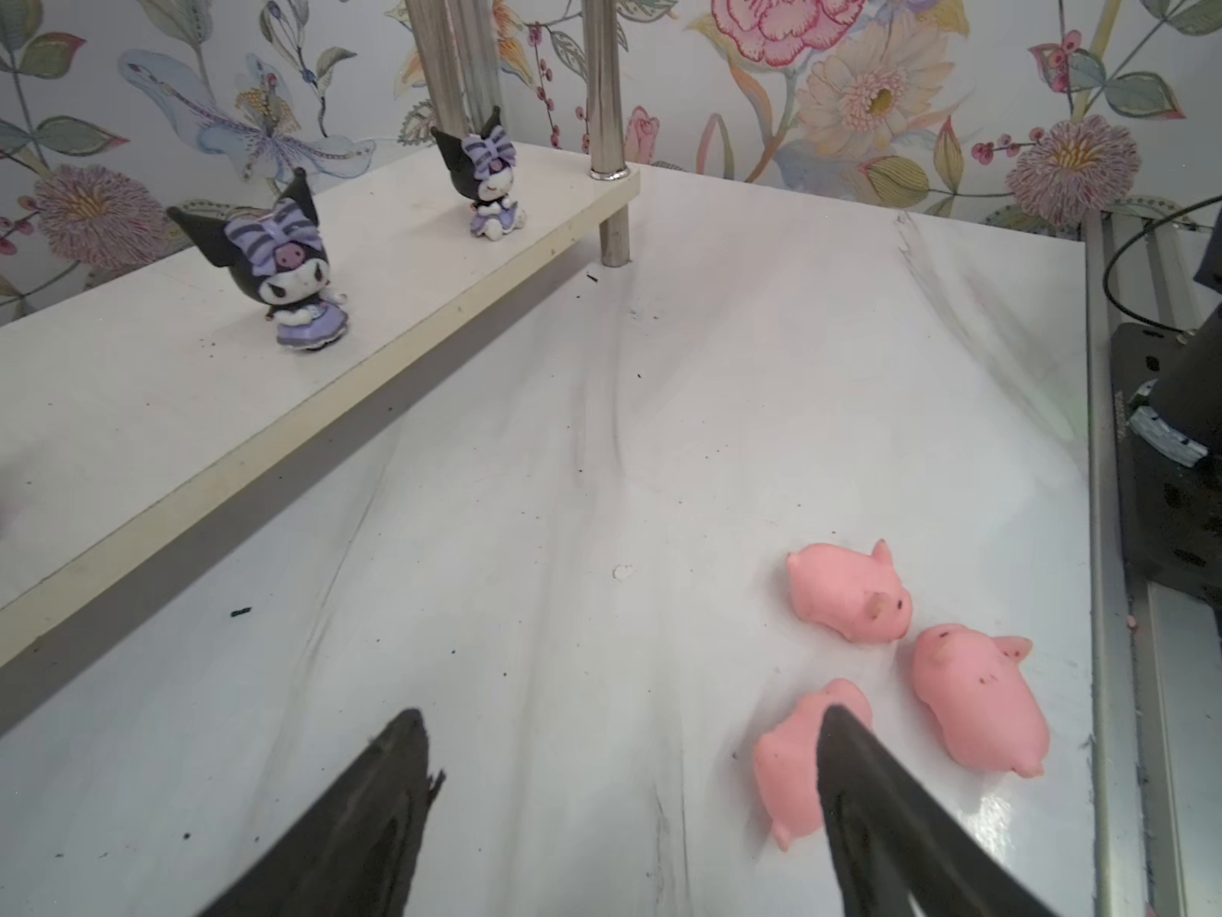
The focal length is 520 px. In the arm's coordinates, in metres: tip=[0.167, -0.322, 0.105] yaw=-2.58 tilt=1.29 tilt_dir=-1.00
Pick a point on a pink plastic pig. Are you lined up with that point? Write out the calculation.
Pink plastic pig: at (970, 682)
Spot straight below the gripper: (630, 865)
Offset right in the image ≈ 0.114 m
Offset up in the image ≈ 0.038 m
Image right, in the arm's axes = (cos(yaw), sin(yaw)) = (cos(-2.58), sin(-2.58)) = (-0.846, -0.533)
Image up, in the arm's axes = (-sin(yaw), cos(yaw)) = (0.533, -0.846)
Move = offset right × image right + offset up × image up = 0.114 × (-0.846, -0.533) + 0.038 × (0.533, -0.846) = (-0.076, -0.093) m
Goal = tip + move = (0.167, -0.322) + (-0.076, -0.093) = (0.091, -0.415) m
Length of the move = √((-0.076)² + (-0.093)²) = 0.120 m
Lined up (within 0.02 m)? 0.120 ≥ 0.02, so no
